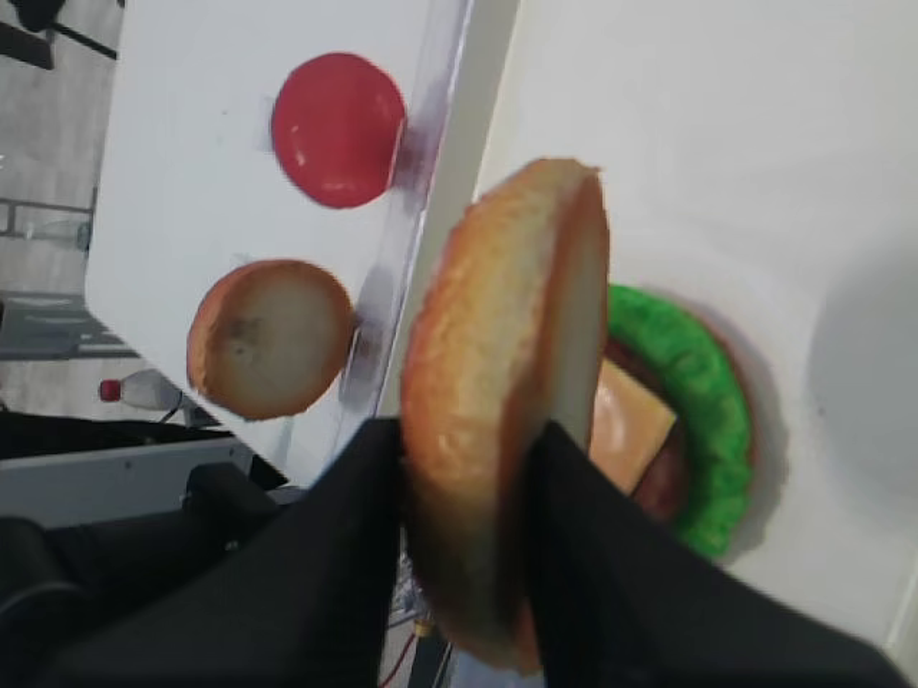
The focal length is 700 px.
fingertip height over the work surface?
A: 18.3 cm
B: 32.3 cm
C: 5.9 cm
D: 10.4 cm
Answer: A
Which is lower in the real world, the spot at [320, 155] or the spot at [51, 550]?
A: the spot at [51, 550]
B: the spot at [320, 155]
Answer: B
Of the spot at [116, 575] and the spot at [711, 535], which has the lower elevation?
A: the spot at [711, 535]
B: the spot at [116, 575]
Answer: A
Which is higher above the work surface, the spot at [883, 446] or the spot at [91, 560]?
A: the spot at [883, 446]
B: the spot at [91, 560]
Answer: B
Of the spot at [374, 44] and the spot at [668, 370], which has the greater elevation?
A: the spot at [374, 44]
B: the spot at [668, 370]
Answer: B
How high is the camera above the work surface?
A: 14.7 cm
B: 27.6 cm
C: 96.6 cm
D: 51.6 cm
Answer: B
